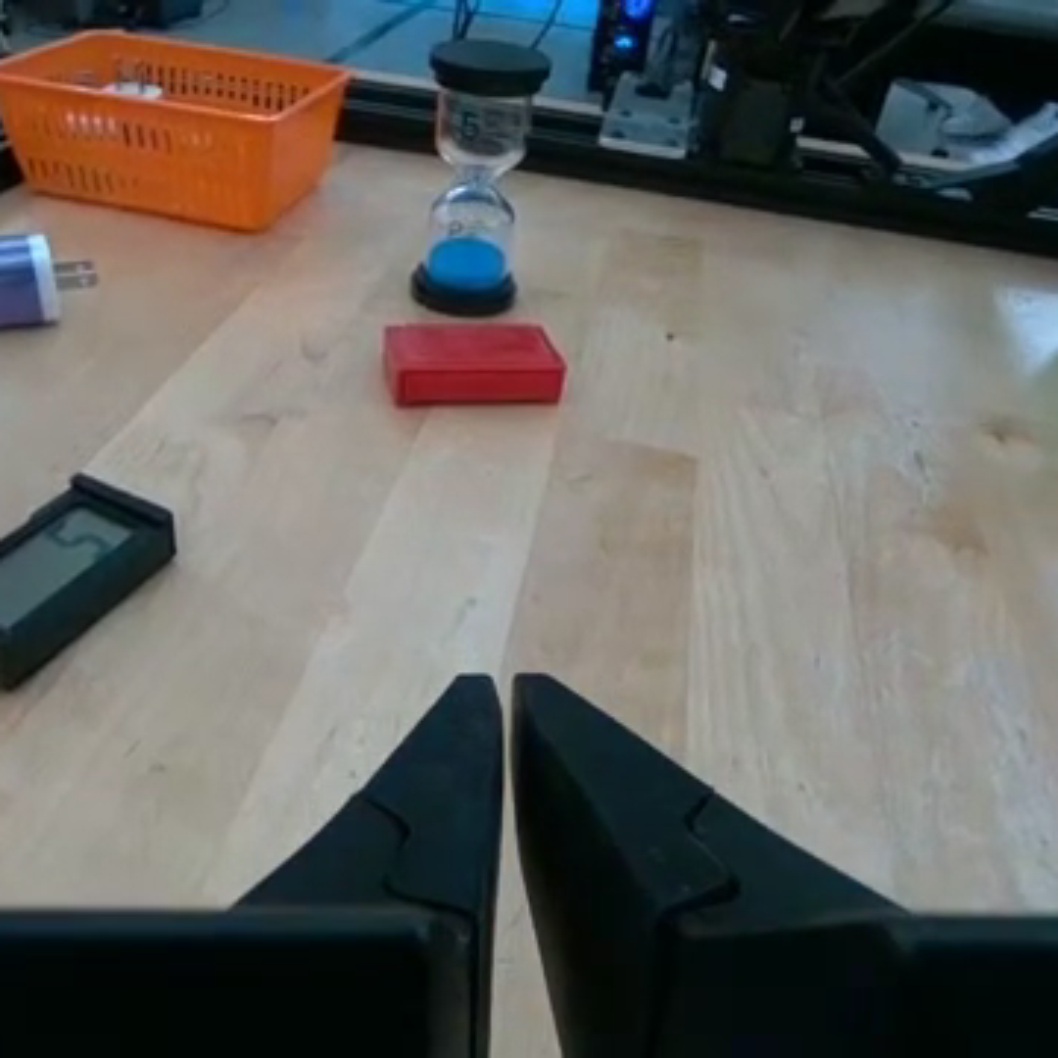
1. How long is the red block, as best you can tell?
about 65 mm
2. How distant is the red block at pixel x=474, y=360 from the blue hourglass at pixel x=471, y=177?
about 93 mm
